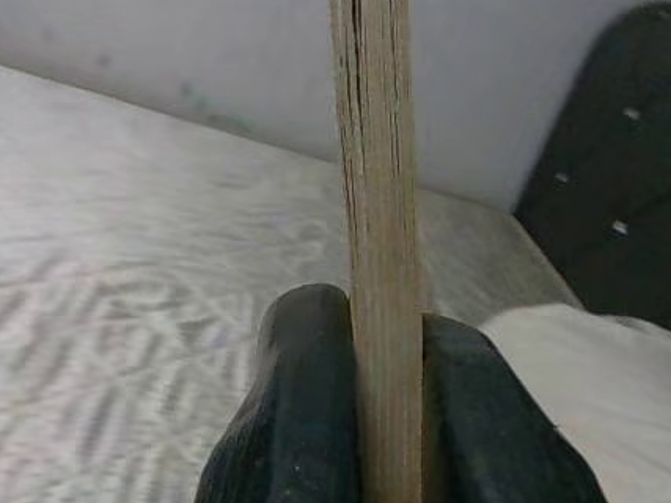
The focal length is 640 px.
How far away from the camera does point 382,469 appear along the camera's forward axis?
0.067 m

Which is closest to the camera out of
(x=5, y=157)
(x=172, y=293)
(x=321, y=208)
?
(x=172, y=293)

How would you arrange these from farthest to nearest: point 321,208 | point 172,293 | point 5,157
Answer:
1. point 321,208
2. point 5,157
3. point 172,293

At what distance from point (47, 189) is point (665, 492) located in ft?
2.850

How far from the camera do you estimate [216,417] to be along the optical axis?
2.085 ft

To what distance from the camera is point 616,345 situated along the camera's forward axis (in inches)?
30.57

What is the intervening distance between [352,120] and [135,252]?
83.7 centimetres

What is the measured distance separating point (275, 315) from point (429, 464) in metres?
0.030

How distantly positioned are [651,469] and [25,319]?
643 millimetres

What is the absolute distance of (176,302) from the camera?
0.793 m

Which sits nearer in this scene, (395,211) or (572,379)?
(395,211)

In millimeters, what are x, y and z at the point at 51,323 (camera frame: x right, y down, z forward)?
(-306, 77, 683)

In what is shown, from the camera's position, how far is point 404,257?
0.230ft

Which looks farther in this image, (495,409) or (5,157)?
(5,157)

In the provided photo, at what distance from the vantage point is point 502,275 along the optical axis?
3.926 ft

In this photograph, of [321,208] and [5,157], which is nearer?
[5,157]

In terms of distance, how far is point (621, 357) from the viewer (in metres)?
0.749

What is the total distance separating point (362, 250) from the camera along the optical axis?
70mm

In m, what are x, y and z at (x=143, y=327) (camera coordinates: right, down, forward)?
(-0.219, 0.087, 0.728)

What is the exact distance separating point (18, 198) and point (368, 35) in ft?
3.073

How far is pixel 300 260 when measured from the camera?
997 millimetres

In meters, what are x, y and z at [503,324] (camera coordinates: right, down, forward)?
(0.234, 0.102, 0.886)
